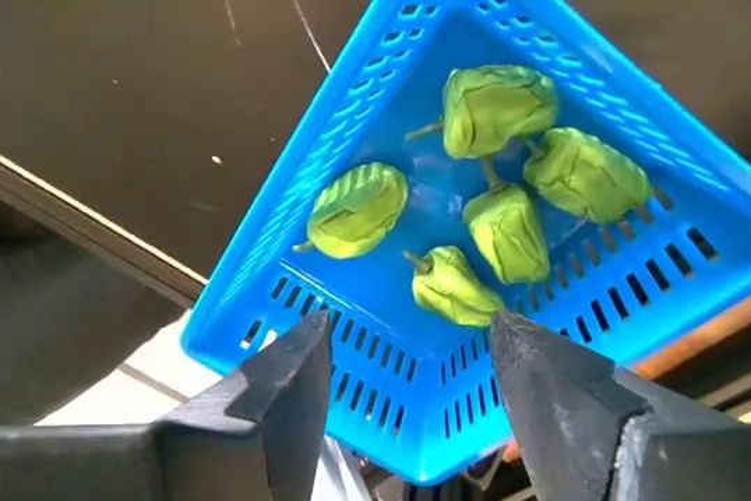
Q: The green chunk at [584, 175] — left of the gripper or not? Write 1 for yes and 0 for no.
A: 0
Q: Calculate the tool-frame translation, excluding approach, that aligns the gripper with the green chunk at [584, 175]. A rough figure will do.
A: Right: 2 in, up: 1 in
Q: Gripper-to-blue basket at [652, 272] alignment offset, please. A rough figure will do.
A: Right: 3 in, up: 0 in
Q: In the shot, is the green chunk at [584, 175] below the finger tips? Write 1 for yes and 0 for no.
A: 0
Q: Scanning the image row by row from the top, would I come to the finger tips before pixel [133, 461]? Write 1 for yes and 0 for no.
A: 1
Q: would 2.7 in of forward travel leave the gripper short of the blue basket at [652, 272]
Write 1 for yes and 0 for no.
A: 0
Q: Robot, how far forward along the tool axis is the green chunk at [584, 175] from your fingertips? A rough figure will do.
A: 2 in
